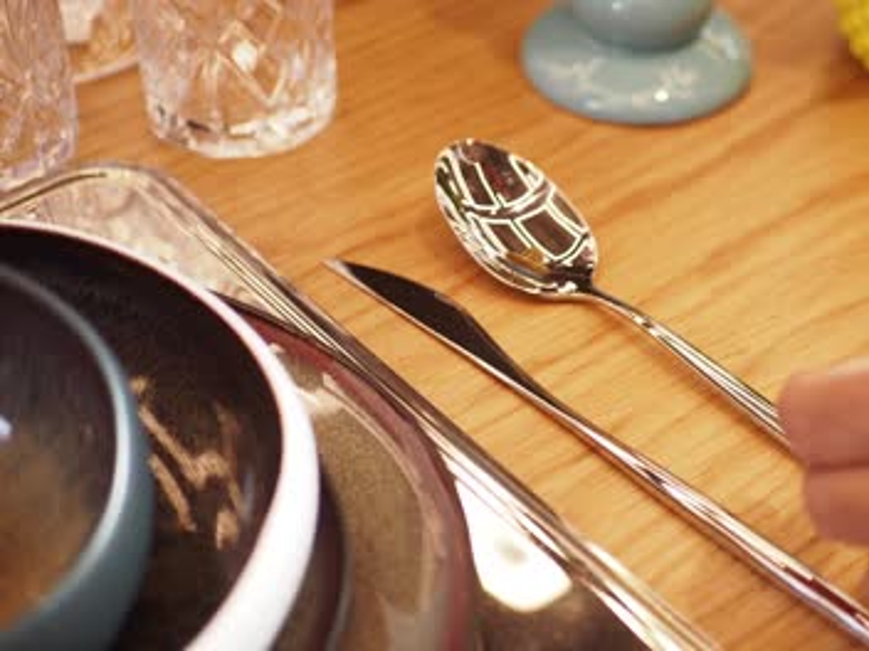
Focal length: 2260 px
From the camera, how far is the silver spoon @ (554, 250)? 719 mm
